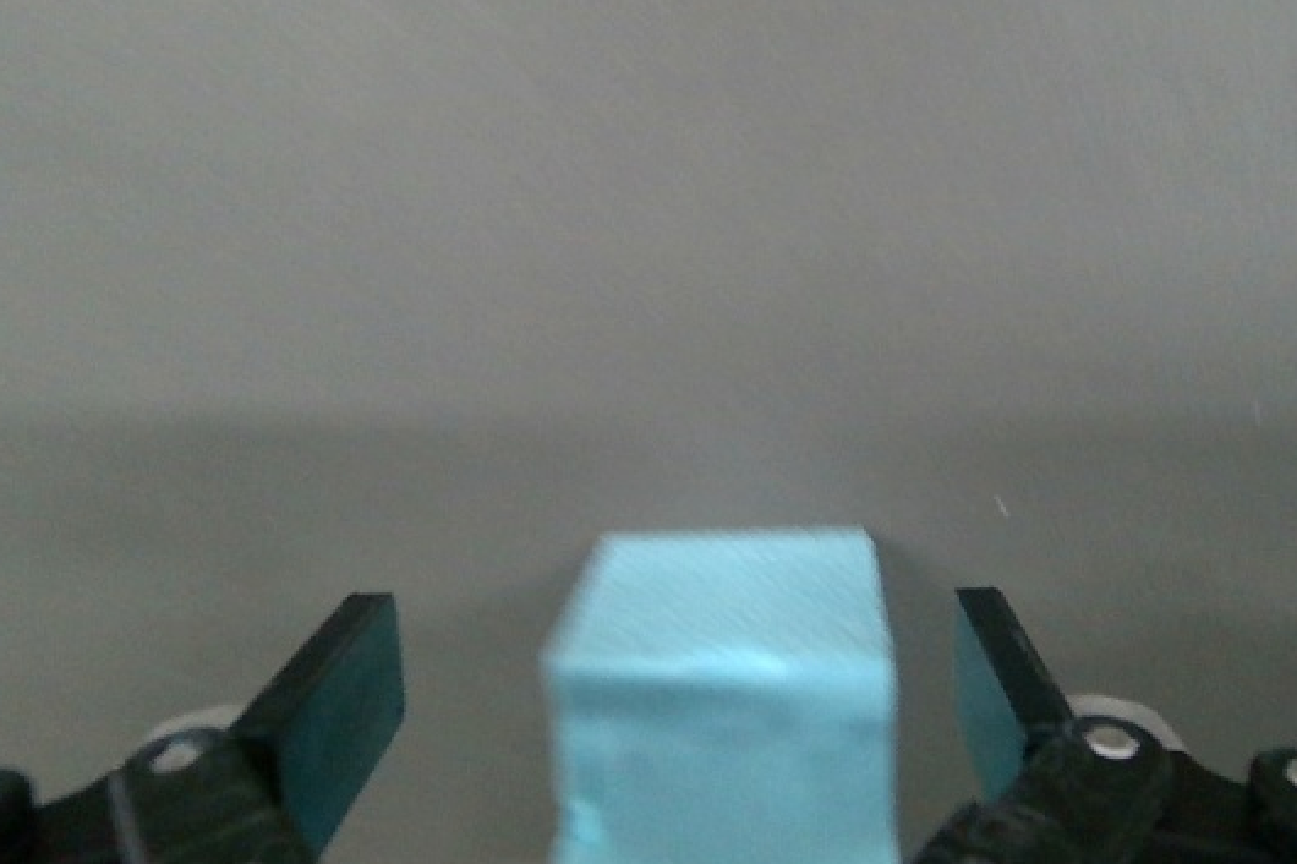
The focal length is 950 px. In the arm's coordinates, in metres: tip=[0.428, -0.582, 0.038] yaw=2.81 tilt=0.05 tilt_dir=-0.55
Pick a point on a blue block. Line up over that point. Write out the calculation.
Blue block: pixel (720, 711)
Spot straight below the gripper: (679, 653)
Gap right in the picture ≈ 0.008 m
Gap up in the picture ≈ -0.006 m
Picture right, in the arm's axes = (cos(yaw), sin(yaw)) = (cos(2.81), sin(2.81)) = (-0.946, 0.326)
Picture up, in the arm's axes = (-sin(yaw), cos(yaw)) = (-0.326, -0.946)
Move = gap right × picture right + gap up × picture up = 0.008 × (-0.946, 0.326) + (-0.006) × (-0.326, -0.946) = (-0.006, 0.008) m
New position = tip + move = (0.428, -0.582) + (-0.006, 0.008) = (0.422, -0.574) m
Distance to move = √((-0.006)² + 0.008²) = 0.010 m
Lined up to begin with (within 0.02 m)? 0.010 < 0.02, so yes
